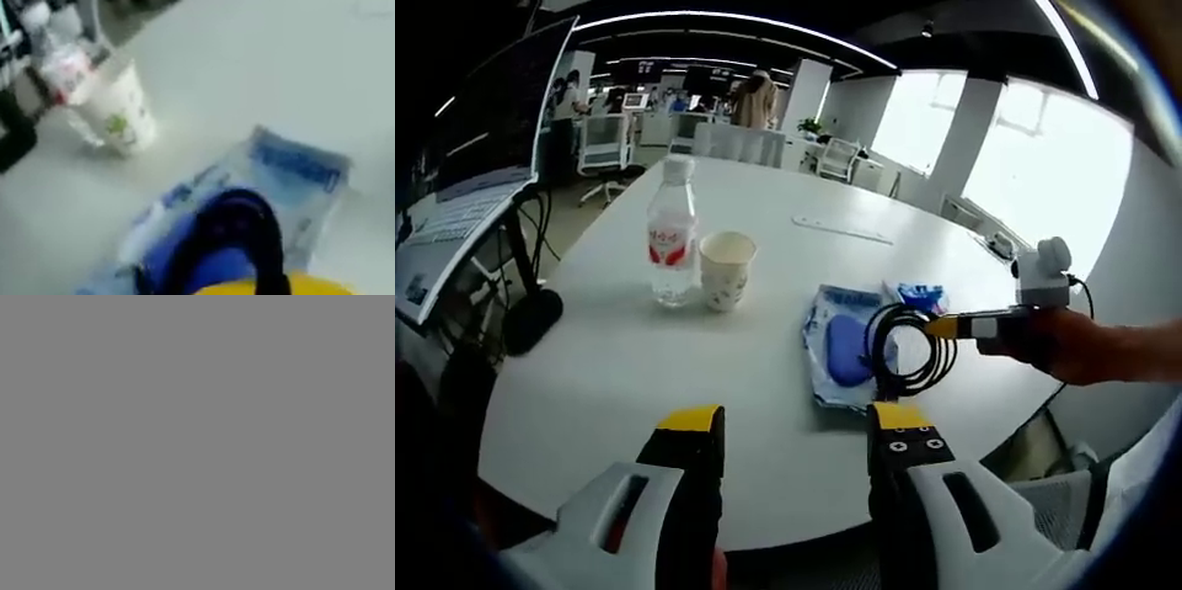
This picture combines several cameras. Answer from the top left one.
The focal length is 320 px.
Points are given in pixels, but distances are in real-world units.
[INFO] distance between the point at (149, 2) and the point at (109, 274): 412 centimetres
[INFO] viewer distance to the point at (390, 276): 15 centimetres
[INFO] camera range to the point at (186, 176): 28 centimetres
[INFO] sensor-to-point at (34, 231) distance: 31 centimetres
